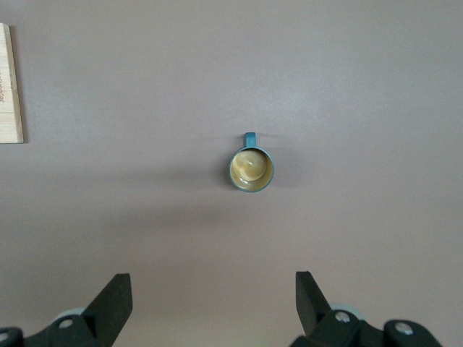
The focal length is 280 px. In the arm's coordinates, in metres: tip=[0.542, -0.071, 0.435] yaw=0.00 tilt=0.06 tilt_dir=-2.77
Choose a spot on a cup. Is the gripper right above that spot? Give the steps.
Cup: at (251, 169)
Spot straight below the gripper: (238, 175)
Offset right in the picture ≈ 0.027 m
Offset up in the picture ≈ 0.011 m
Picture right, in the arm's axes = (cos(yaw), sin(yaw)) = (cos(0.00), sin(0.00)) = (1.000, 0.000)
Picture up, in the arm's axes = (-sin(yaw), cos(yaw)) = (0.000, 1.000)
Move = offset right × picture right + offset up × picture up = 0.027 × (1.000, 0.000) + 0.011 × (0.000, 1.000) = (0.027, 0.011) m
Goal = tip + move = (0.542, -0.071) + (0.027, 0.011) = (0.569, -0.060) m
Distance to move = √(0.027² + 0.011²) = 0.029 m
Lined up (within 0.02 m)? 0.029 ≥ 0.02, so no
